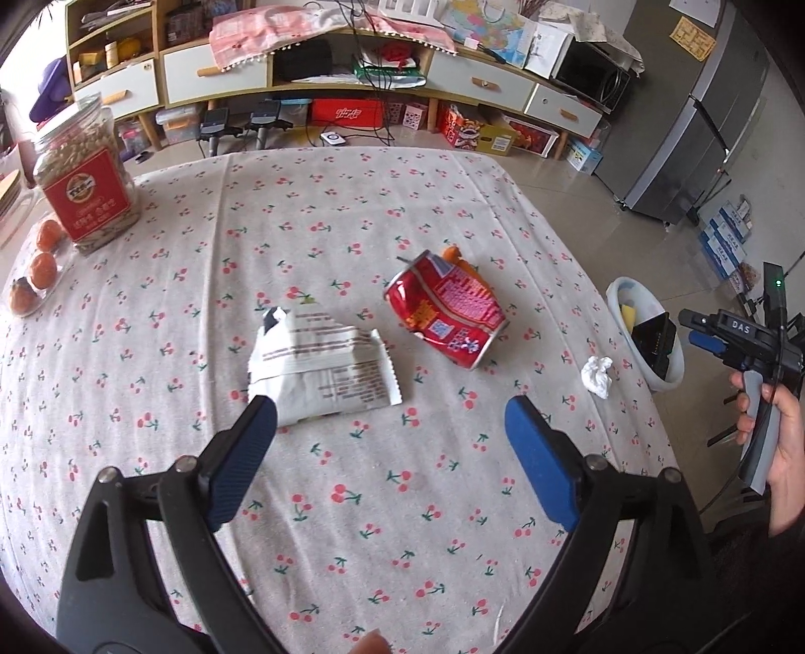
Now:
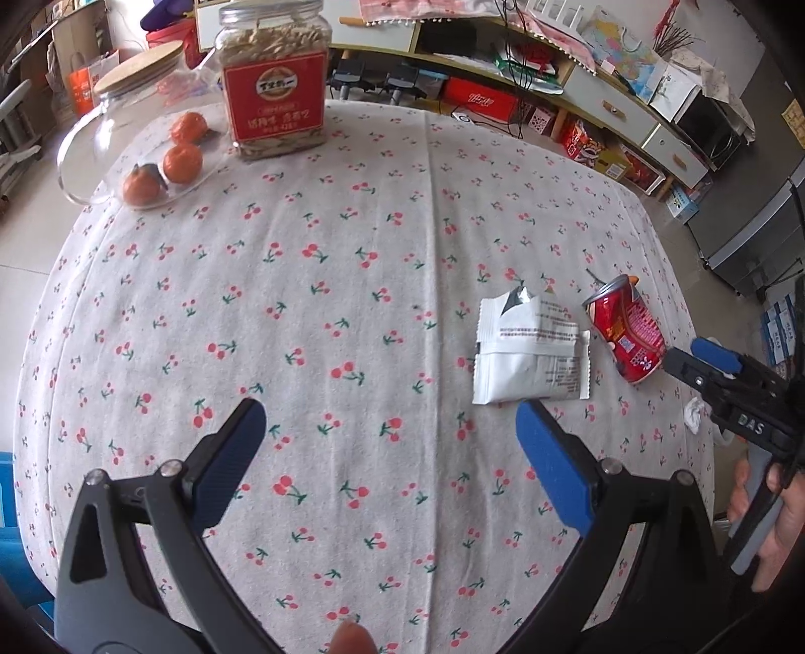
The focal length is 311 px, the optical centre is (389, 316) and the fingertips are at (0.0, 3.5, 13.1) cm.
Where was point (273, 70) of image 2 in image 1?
[74, 178]
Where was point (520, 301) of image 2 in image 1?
[277, 321]
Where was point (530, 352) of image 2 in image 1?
[290, 371]
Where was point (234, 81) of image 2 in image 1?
[53, 196]
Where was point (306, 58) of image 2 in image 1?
[94, 158]
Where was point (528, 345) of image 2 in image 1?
[287, 365]
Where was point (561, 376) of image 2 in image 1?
[344, 388]
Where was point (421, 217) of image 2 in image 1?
[202, 266]
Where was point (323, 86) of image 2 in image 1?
[117, 173]
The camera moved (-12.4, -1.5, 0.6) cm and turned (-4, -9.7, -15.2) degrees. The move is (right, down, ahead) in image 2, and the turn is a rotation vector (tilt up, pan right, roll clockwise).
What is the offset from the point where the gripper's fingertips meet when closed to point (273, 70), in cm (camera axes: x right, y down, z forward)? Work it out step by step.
Match in image 1: (74, 178)
Lens distortion: too large to triangulate
Estimated depth ≈ 16.7 cm
Right of the camera ≈ -8.8 cm
Down from the camera ≈ -18.6 cm
Offset = (right, down, depth) − fingertips = (-8.8, -18.6, 16.7) − (0.0, 3.5, 13.1) = (-8.8, -22.1, 3.6) cm
Between the fingers? no
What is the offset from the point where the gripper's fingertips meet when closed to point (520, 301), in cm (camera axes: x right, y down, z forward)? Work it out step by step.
Match in image 1: (277, 321)
Lens distortion: too large to triangulate
Estimated depth ≈ 19.3 cm
Right of the camera ≈ 8.7 cm
Down from the camera ≈ -1.0 cm
Offset = (right, down, depth) − fingertips = (8.7, -1.0, 19.3) − (0.0, 3.5, 13.1) = (8.7, -4.5, 6.2) cm
Between the fingers? no
